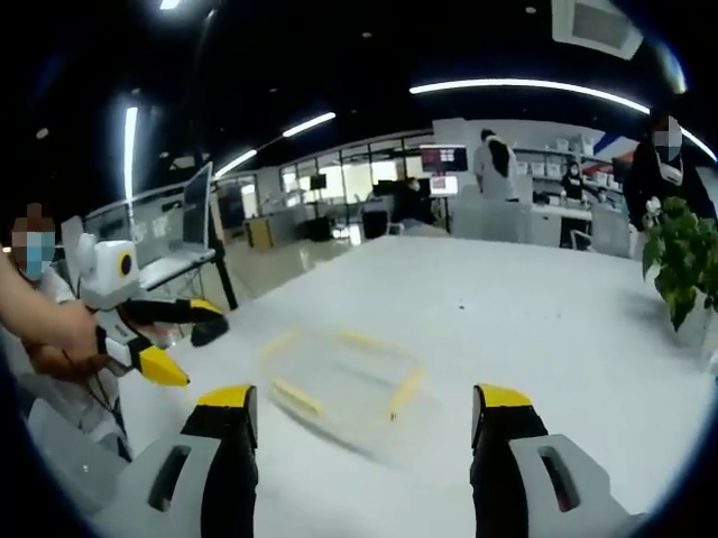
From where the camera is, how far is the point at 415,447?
0.645 feet

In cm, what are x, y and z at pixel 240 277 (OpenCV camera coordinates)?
(-175.8, 3.4, 310.6)

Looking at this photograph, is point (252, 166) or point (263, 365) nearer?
point (263, 365)

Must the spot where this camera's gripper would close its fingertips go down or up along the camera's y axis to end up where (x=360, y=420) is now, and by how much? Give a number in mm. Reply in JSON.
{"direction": "down", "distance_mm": 115}

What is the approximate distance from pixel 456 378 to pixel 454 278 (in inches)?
14.05

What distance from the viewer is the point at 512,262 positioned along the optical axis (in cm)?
65.4

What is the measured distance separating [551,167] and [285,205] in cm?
590.7

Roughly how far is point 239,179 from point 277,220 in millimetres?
1702

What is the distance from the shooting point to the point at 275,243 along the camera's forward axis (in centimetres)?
445.6

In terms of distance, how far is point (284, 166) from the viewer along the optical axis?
18.091 ft

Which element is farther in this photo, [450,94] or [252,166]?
[252,166]

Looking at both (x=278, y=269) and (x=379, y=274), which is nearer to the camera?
(x=379, y=274)

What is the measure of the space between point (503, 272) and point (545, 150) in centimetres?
516.0

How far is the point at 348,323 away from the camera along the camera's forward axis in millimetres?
451

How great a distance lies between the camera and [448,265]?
2.284ft

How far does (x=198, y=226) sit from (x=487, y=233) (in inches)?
51.23

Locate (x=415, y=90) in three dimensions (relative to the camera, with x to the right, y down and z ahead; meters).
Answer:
(0.831, -2.928, 2.862)

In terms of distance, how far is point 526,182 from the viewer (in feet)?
7.457

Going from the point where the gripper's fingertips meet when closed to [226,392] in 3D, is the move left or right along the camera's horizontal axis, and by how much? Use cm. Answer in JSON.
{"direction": "left", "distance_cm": 7.1}

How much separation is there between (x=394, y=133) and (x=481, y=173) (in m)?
3.674

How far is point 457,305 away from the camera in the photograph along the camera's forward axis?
46.5 cm

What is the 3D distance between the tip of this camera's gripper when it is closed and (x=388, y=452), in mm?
147

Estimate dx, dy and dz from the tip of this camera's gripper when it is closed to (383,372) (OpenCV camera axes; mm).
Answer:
(17, 83, 188)

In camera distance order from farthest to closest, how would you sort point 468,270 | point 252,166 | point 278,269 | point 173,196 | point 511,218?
point 252,166 → point 173,196 → point 278,269 → point 511,218 → point 468,270

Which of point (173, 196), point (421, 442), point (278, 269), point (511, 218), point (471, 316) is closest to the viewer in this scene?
point (421, 442)

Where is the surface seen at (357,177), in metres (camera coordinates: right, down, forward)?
(-0.138, -2.331, 5.365)

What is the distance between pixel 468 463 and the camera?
16.3 centimetres
